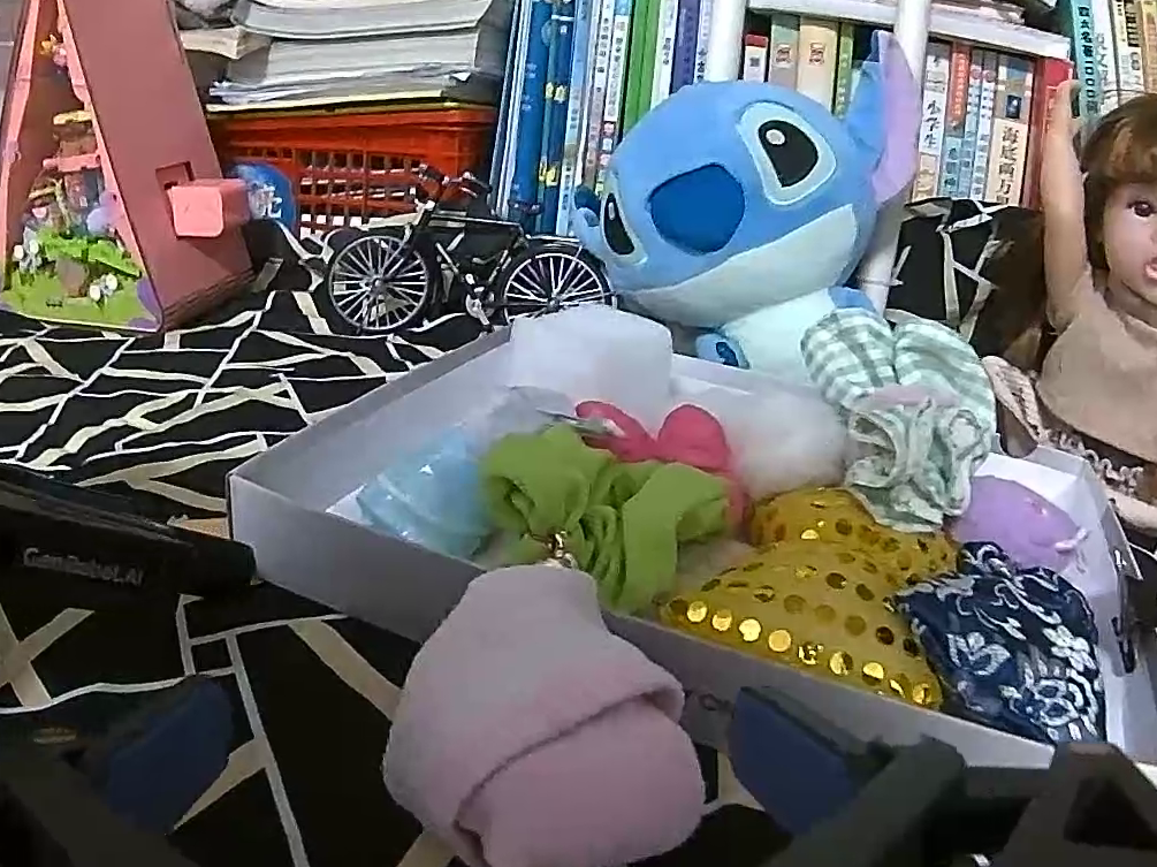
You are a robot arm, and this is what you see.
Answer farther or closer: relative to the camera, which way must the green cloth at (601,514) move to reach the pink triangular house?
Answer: Farther.
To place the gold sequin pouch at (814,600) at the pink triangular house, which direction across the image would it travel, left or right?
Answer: Left.
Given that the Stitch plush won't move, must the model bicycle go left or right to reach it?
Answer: Right.
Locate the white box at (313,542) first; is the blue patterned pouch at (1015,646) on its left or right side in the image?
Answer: Right.
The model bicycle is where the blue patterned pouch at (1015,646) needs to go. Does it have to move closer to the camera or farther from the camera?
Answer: Farther.
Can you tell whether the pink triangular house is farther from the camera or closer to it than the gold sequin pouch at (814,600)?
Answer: Farther.
